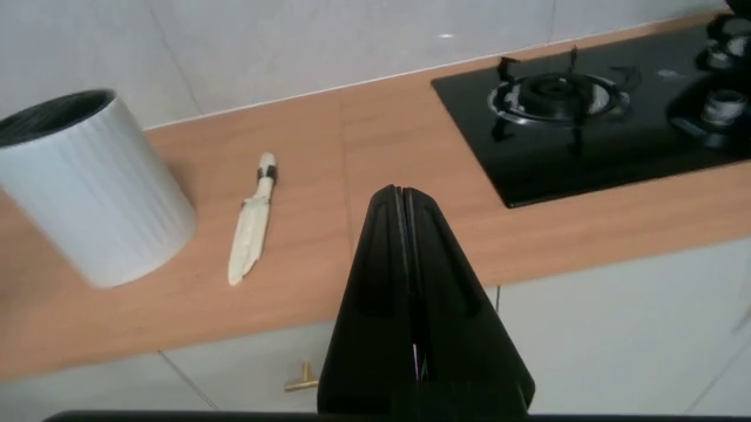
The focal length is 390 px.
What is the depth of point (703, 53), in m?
0.640
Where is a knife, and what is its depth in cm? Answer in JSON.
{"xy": [252, 223], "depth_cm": 47.8}
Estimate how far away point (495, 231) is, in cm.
40.9
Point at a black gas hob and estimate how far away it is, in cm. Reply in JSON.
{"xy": [588, 106], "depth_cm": 55.1}
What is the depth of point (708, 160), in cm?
43.8
